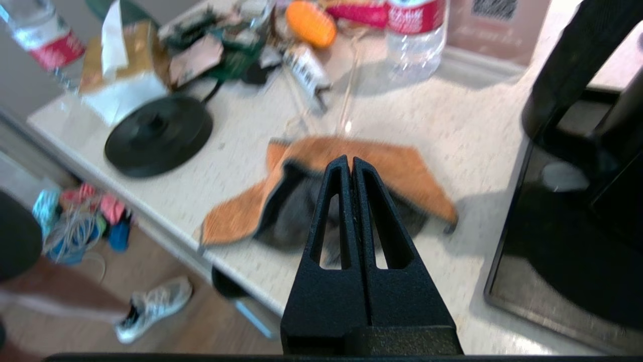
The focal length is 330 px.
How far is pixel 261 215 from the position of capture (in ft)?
0.92

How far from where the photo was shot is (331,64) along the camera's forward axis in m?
0.43

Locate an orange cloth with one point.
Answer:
(351, 153)

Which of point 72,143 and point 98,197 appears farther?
point 98,197

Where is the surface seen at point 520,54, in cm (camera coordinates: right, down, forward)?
(21.7, -14.1, 35.4)

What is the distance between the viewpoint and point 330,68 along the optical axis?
42.8 cm

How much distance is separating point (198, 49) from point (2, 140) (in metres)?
1.52

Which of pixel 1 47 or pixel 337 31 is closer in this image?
pixel 337 31

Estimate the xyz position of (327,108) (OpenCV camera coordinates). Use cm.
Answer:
(0.6, -8.9, 38.8)

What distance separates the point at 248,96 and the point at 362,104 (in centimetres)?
15.4

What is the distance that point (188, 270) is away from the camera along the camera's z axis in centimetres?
124.4

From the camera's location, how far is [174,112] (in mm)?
401

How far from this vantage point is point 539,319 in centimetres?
21.4

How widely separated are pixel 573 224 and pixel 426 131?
0.15 meters

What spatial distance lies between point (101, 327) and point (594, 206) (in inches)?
58.11

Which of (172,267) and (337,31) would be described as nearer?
(337,31)

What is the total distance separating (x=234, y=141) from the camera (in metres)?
0.38

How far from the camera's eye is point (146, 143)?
380 millimetres
